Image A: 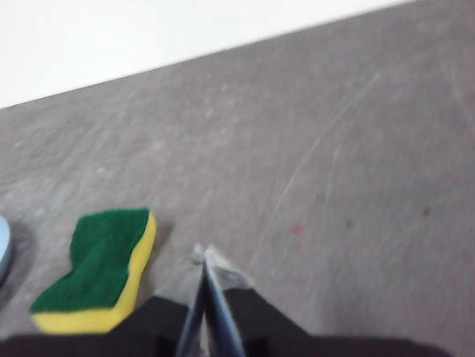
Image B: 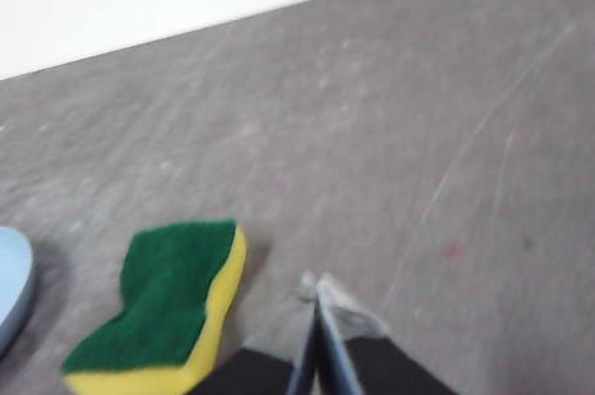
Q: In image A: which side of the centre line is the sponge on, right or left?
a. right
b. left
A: b
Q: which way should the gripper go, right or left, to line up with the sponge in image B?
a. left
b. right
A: a
